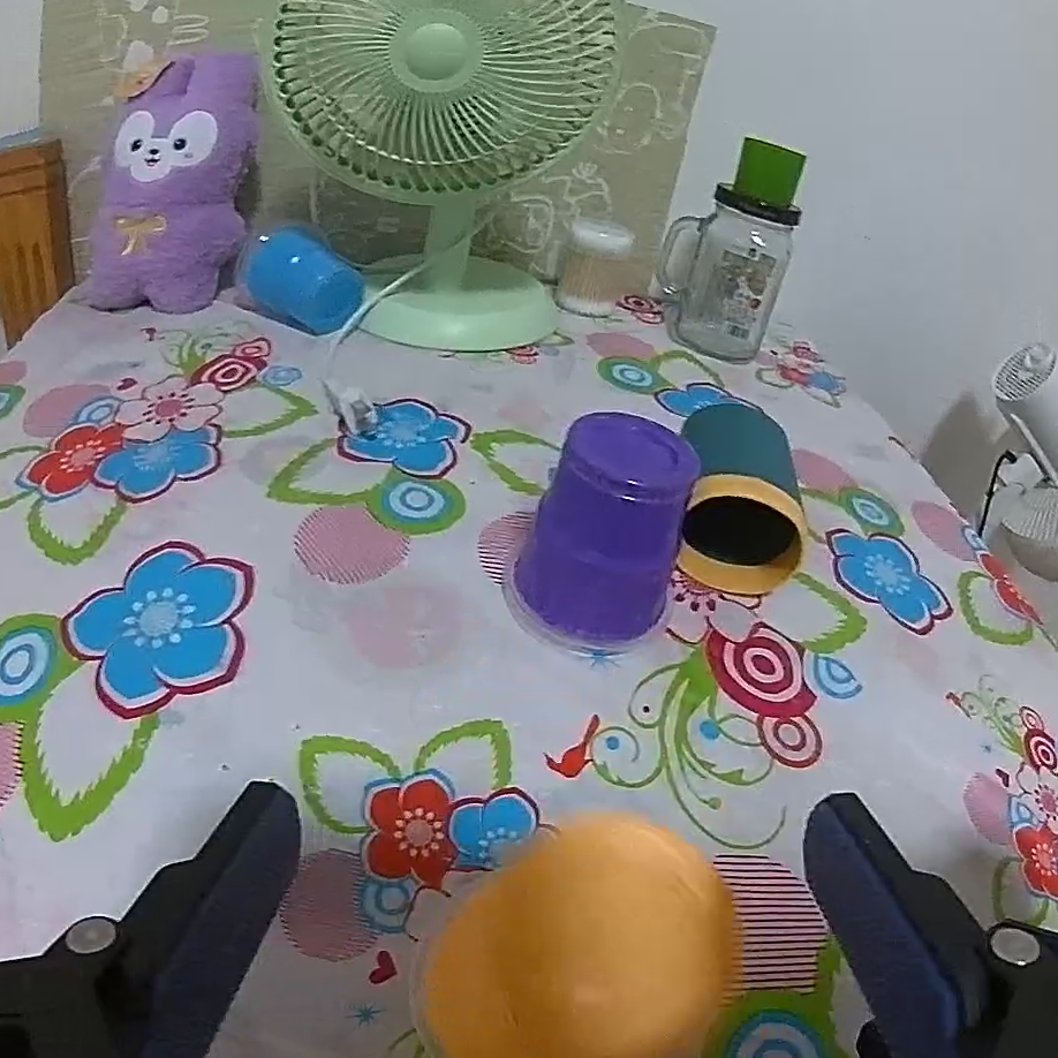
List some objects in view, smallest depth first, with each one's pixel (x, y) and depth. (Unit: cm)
- purple plastic cup: [594, 568]; 26.9 cm
- green and yellow cup: [743, 527]; 36.8 cm
- purple plush toy: [166, 224]; 42.7 cm
- blue plastic cup: [289, 272]; 44.0 cm
- white lidded jar: [720, 273]; 51.3 cm
- white lidded jar: [596, 273]; 55.3 cm

